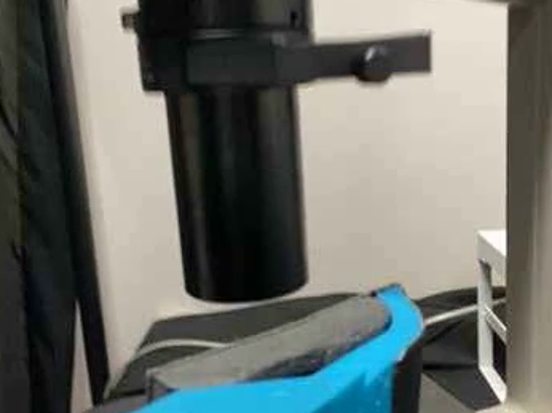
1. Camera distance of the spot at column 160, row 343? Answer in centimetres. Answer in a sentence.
From where the picture was taken, the spot at column 160, row 343 is about 103.9 centimetres away.
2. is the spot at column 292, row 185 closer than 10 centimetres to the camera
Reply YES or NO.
NO
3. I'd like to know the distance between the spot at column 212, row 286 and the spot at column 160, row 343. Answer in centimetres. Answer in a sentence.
The distance from the spot at column 212, row 286 to the spot at column 160, row 343 is 82.5 centimetres.
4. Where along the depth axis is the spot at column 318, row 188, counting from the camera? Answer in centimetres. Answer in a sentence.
The spot at column 318, row 188 appears at a camera distance of 110.9 centimetres.
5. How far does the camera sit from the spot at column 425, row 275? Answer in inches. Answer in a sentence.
Looking through the camera, the spot at column 425, row 275 is about 45.2 inches away.
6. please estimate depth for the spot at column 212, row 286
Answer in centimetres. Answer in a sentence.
From where the picture was taken, the spot at column 212, row 286 is about 24.5 centimetres away.
